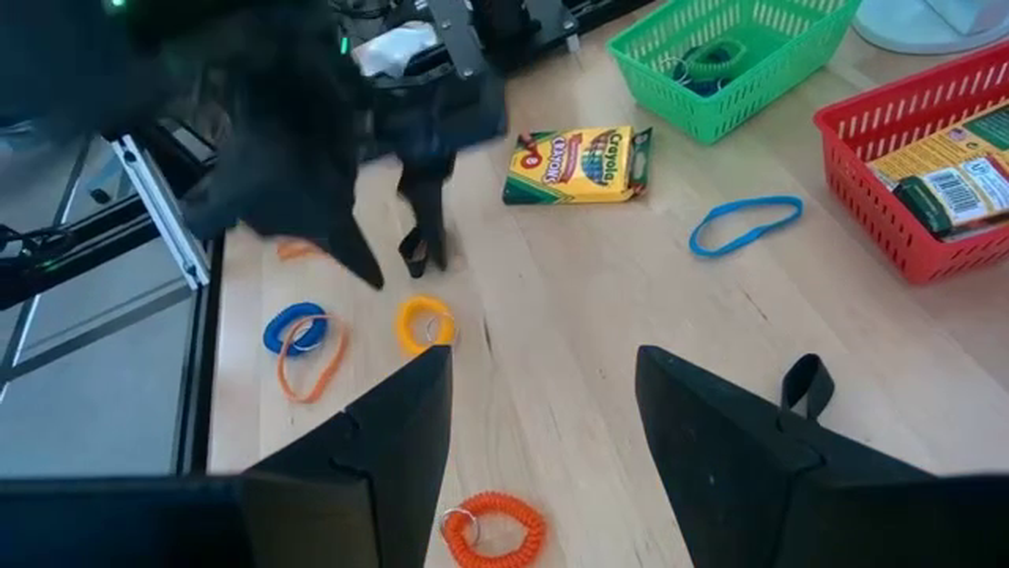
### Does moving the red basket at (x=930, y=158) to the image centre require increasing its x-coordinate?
no

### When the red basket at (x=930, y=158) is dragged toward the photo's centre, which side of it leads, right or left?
left

